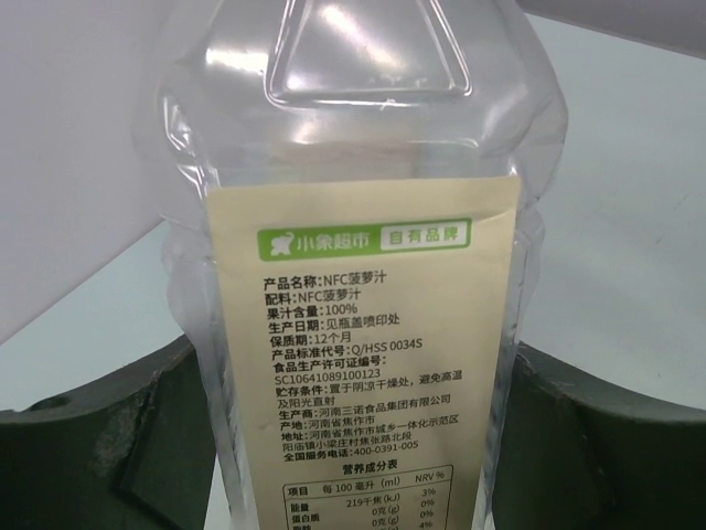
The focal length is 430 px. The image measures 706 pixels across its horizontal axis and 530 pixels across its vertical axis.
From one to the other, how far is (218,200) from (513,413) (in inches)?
3.23

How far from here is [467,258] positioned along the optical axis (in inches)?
3.35

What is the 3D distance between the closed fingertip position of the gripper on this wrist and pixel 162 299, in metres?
0.521

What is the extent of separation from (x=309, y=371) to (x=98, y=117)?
0.604 m

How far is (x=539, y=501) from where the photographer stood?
8.8 cm

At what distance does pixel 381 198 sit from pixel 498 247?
0.087 ft

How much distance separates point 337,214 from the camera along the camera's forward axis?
0.080 meters

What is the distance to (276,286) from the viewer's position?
0.084m

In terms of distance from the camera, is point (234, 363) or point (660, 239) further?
point (660, 239)

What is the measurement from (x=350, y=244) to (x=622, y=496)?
0.059 meters

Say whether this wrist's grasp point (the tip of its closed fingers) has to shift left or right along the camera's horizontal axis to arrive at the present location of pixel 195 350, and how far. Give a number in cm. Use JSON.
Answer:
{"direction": "left", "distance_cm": 3.9}

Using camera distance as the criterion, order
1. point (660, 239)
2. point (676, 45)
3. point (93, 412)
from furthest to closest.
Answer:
1. point (676, 45)
2. point (660, 239)
3. point (93, 412)

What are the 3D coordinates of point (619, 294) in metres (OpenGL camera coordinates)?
(0.257, -0.025, -0.418)

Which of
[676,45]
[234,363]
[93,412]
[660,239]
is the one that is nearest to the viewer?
[93,412]

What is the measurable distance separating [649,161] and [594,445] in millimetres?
536

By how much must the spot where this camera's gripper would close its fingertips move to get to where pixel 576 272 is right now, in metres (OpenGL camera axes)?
(0.229, 0.014, -0.294)

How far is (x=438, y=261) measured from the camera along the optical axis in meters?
0.084

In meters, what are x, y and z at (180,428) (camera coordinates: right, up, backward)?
(-0.040, -0.037, -0.098)

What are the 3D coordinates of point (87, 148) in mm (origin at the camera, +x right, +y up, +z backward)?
(-356, 158, -565)

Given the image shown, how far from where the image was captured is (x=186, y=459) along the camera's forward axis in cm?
10.1

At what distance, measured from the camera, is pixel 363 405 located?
96 mm

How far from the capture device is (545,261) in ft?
1.505

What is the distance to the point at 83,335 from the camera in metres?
0.603

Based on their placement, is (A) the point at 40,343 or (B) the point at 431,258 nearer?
(B) the point at 431,258

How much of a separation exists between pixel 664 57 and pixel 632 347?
0.422m

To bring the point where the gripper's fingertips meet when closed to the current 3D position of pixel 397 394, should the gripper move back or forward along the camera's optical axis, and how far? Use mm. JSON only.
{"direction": "back", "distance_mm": 53}

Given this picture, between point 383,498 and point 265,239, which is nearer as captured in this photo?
point 265,239
